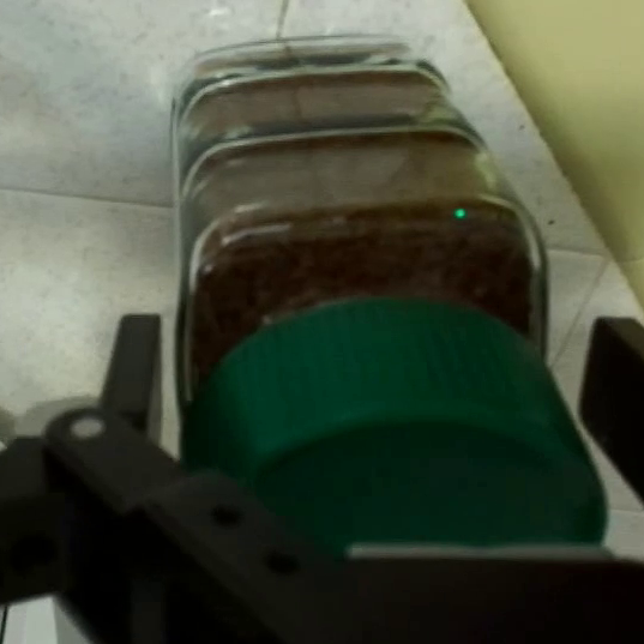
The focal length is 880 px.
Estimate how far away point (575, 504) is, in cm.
13.4
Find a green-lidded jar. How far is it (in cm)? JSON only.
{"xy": [367, 390], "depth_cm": 12.7}
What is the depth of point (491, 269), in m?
0.146
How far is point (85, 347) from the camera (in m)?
0.260
